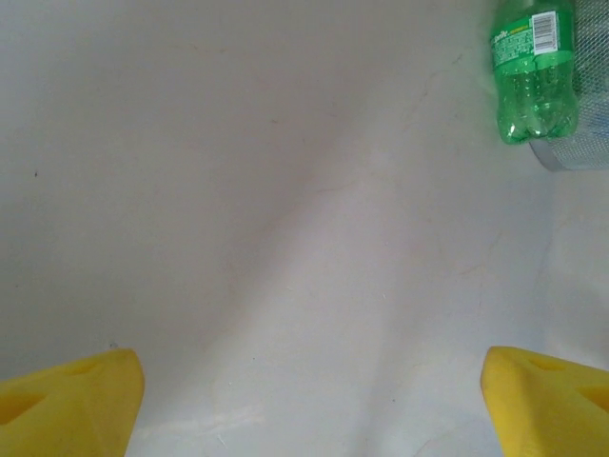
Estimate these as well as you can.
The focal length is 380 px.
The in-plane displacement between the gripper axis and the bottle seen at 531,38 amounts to 18.1 centimeters right and 8.0 centimeters up.
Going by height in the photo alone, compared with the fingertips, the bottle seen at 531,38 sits higher.
